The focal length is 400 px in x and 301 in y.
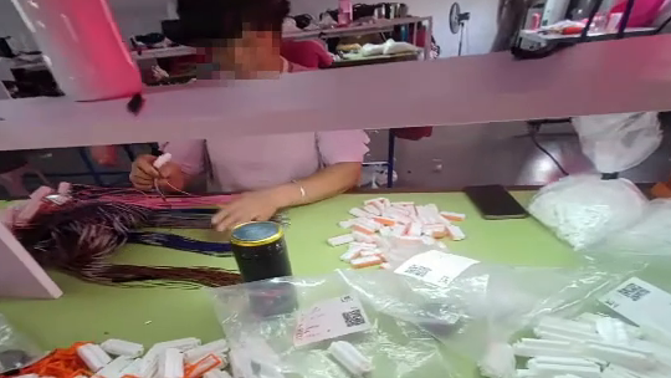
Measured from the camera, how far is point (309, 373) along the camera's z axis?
0.39 meters

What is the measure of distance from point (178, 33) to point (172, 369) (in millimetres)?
717

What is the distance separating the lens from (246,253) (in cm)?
44.3

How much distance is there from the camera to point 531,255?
2.024 ft

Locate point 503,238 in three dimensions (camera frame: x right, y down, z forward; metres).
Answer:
(0.269, 0.111, 0.690)

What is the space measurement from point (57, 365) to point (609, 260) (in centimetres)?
73.8

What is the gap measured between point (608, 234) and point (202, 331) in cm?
61.9

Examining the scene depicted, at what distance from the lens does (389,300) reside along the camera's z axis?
17.33 inches

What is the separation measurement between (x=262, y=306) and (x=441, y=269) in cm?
21.2

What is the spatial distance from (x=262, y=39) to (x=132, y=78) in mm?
552

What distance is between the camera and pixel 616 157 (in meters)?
0.72

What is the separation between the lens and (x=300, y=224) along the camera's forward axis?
2.528ft

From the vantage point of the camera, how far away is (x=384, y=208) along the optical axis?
0.81m

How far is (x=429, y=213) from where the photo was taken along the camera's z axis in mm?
780

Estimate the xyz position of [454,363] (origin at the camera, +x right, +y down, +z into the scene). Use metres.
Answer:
(0.126, 0.239, 0.396)

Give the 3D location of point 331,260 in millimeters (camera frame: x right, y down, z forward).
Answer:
(-7, 150, 637)

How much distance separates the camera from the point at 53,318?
0.52m
